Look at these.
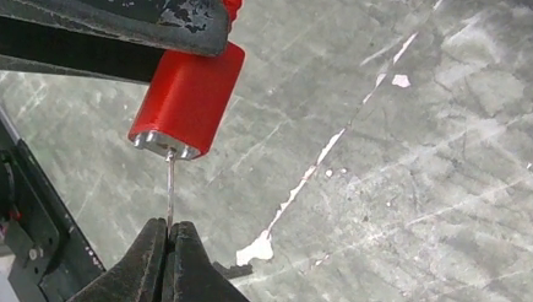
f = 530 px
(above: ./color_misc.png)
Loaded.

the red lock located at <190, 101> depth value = 0.138m.
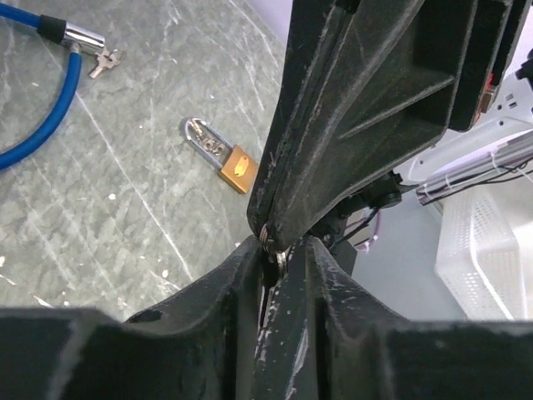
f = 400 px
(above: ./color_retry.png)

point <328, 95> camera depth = 0.105m.
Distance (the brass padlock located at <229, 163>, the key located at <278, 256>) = 0.411m.
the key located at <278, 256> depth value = 0.125m.
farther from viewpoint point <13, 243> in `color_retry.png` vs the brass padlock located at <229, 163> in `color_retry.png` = The brass padlock located at <229, 163> in `color_retry.png`.
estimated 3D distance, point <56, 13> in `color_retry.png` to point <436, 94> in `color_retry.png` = 0.465m.
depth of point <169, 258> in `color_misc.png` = 0.110m.
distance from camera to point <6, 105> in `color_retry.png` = 0.381m.
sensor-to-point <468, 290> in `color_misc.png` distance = 0.255m.
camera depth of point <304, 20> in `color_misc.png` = 0.301m.
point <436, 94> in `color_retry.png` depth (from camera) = 0.129m.
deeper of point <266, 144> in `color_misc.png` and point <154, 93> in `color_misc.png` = Point <266, 144> in `color_misc.png`.
